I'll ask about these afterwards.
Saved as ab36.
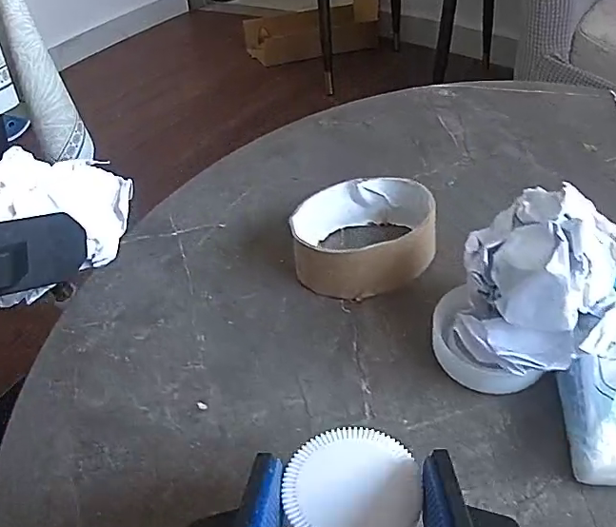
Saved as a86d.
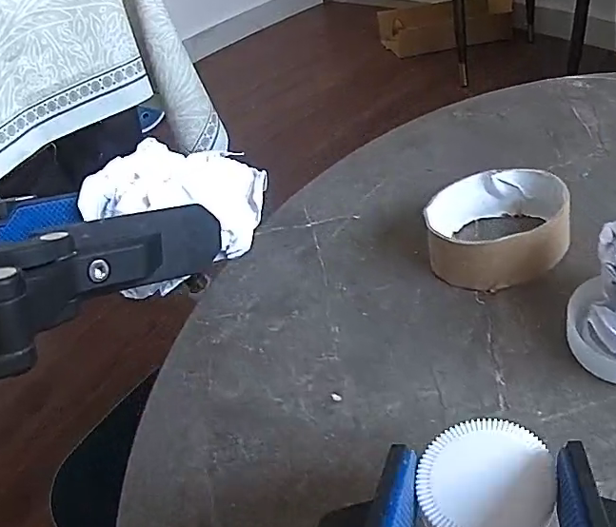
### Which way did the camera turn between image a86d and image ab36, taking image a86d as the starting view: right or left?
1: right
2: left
1

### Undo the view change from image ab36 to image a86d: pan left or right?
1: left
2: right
2

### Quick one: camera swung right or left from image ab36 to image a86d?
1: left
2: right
1

